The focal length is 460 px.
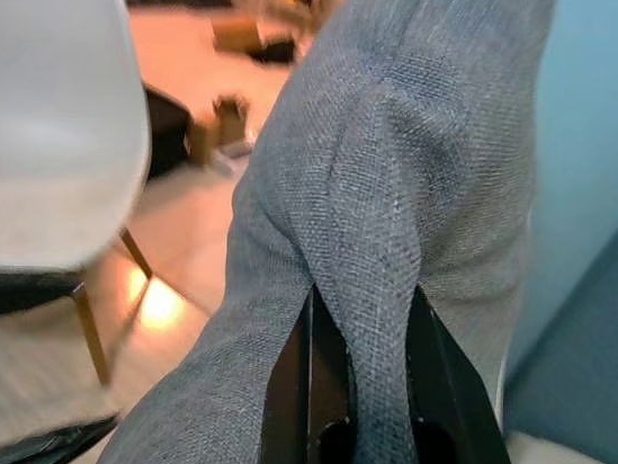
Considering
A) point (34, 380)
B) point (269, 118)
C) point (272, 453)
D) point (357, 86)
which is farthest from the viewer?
point (34, 380)

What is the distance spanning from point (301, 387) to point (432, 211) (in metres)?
0.051

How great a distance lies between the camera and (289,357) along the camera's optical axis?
76 millimetres

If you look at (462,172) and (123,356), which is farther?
(123,356)

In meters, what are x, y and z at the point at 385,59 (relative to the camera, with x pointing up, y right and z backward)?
(0.038, 0.017, -0.099)

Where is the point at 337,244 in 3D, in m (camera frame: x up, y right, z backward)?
(-0.002, 0.005, -0.079)

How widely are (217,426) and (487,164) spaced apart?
82 mm

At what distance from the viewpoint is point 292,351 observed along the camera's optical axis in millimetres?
76

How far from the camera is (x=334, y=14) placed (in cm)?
12.1

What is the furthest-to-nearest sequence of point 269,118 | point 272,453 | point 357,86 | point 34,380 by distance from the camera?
point 34,380, point 269,118, point 357,86, point 272,453

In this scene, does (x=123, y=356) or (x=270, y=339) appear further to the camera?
(x=123, y=356)

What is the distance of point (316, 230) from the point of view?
0.084 metres

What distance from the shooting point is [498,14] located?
10.7 centimetres

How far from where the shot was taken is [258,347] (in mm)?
107

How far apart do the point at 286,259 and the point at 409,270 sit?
0.040 m

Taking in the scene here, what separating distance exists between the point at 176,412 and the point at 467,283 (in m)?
0.082

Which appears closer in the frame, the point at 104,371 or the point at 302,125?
the point at 302,125

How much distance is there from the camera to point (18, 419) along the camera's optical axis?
0.848 m

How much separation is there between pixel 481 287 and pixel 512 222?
0.021 metres

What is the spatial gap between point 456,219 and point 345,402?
0.189ft

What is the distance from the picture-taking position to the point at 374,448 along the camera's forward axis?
2.69 inches

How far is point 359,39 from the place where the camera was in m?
0.106

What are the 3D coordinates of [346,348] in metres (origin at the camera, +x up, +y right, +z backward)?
(-0.019, 0.006, -0.073)
